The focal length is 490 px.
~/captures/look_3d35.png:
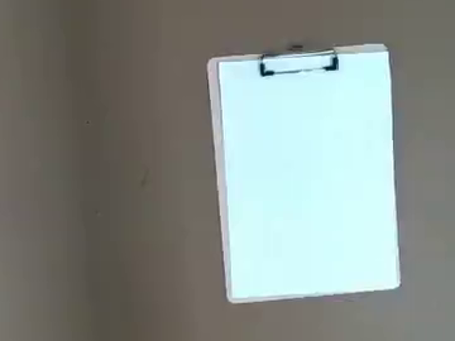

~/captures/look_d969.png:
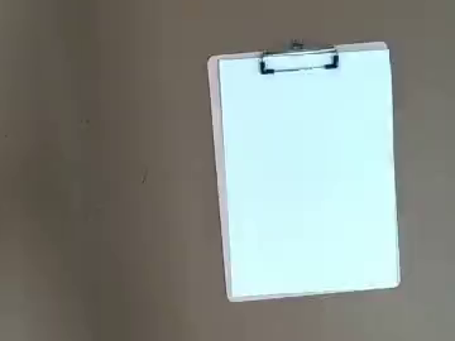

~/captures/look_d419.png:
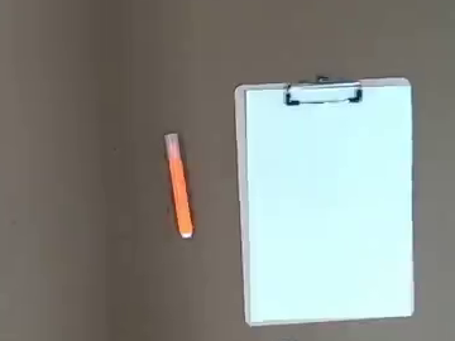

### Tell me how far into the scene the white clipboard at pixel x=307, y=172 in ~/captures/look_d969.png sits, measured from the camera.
0.61 metres

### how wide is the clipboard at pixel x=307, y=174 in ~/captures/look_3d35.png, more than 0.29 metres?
no

